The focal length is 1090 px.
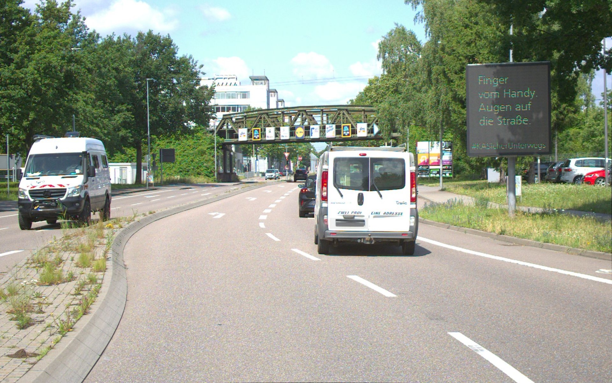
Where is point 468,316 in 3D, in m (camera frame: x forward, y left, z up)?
(11.84, -1.79, -1.38)

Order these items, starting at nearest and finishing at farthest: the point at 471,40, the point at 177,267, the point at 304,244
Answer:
the point at 177,267, the point at 304,244, the point at 471,40

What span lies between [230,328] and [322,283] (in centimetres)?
464

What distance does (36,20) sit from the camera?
237 ft

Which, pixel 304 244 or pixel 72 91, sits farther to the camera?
pixel 72 91

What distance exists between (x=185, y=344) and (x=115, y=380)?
66.6 inches

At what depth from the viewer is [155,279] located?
51.5 ft

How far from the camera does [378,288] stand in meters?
14.6

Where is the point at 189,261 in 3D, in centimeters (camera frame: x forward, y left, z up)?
(1913, 200, -128)

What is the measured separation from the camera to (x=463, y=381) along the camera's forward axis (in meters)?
8.04

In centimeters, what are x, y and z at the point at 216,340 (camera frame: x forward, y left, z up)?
(987, 79, -137)

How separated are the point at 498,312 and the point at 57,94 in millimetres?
60286

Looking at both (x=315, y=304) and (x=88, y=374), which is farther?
(x=315, y=304)

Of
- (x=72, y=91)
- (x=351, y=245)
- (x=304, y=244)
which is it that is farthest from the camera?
(x=72, y=91)

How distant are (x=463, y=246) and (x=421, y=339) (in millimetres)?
14072

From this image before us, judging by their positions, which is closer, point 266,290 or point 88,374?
point 88,374

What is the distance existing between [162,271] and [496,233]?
1285 cm

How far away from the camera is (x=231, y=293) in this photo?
45.8ft

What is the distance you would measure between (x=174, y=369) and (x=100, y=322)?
1663mm

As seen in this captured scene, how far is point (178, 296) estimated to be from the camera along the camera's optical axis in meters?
13.4

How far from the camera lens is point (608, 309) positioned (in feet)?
41.4

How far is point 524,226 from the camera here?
28.0m

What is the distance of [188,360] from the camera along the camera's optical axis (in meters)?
8.90
